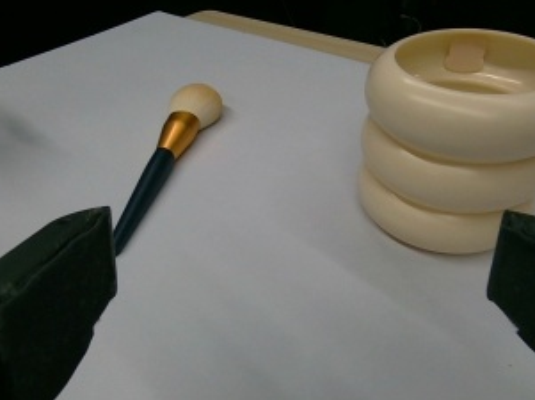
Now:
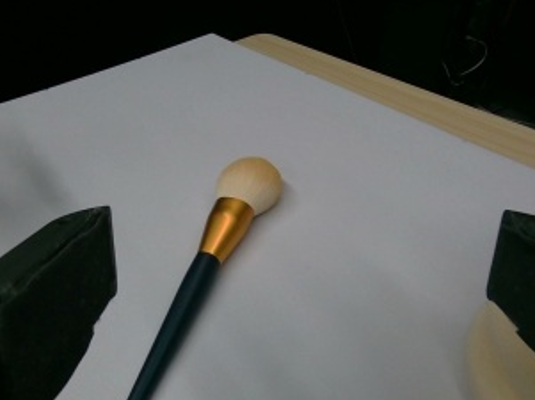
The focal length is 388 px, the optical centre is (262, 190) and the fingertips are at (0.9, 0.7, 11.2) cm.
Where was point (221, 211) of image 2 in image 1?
[173, 120]
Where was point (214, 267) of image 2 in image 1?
[169, 160]
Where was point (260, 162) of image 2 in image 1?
[203, 86]
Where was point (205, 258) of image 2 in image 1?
[162, 152]
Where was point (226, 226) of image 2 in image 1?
[178, 129]
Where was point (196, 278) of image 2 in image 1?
[155, 165]
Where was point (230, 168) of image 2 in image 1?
[179, 91]
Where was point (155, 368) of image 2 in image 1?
[128, 222]
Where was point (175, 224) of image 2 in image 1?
[136, 141]
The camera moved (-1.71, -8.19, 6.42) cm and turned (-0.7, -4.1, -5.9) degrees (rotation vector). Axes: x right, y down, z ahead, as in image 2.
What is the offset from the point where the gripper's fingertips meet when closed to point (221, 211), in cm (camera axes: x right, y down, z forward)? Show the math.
Match in image 1: (173, 120)
Lens distortion: small
Without the rotation = (173, 120) rotated by (0.7, 4.1, 5.9) degrees = (209, 109)
Shift in y = 109 - 211 = -102 px
Pixels from centre = 109 - 190 = -81 px
Depth = (focal length × move down - pixels from centre × move ahead) / shift = (388 × (-8.19) - (-81) × 6.42) / (-102) = (-3177.72 - (-520.02)) / (-102) = -2657.7 / (-102) = 26.1 cm
Right of the camera = (x - centre x) × depth / focal length = (221 - 262) × 26.1 / 388 = -2.8 cm
Down from the camera = (y - centre y) × depth / focal length = (211 - 190) × 26.1 / 388 = 1.4 cm
From the fingertips = (right, down, depth) - fingertips = (-2.8, 1.4, 26.1) - (0.9, 0.7, 11.2) = (-3.7, 0.7, 14.9) cm
Between the fingers? no
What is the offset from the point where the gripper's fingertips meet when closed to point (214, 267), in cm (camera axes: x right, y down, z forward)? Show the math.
Match in image 1: (169, 160)
Lens distortion: small
Without the rotation = (169, 160) rotated by (0.7, 4.1, 5.9) degrees = (202, 148)
Shift in y = 148 - 267 = -119 px
Pixels from centre = 148 - 190 = -42 px
Depth = (focal length × move down - pixels from centre × move ahead) / shift = (388 × (-8.19) - (-42) × 6.42) / (-119) = (-3177.72 - (-269.64)) / (-119) = -2908.08 / (-119) = 24.4 cm
Right of the camera = (x - centre x) × depth / focal length = (214 - 262) × 24.4 / 388 = -3.0 cm
Down from the camera = (y - centre y) × depth / focal length = (267 - 190) × 24.4 / 388 = 4.8 cm
From the fingertips = (right, down, depth) - fingertips = (-3.0, 4.8, 24.4) - (0.9, 0.7, 11.2) = (-3.9, 4.1, 13.2) cm
Between the fingers? no
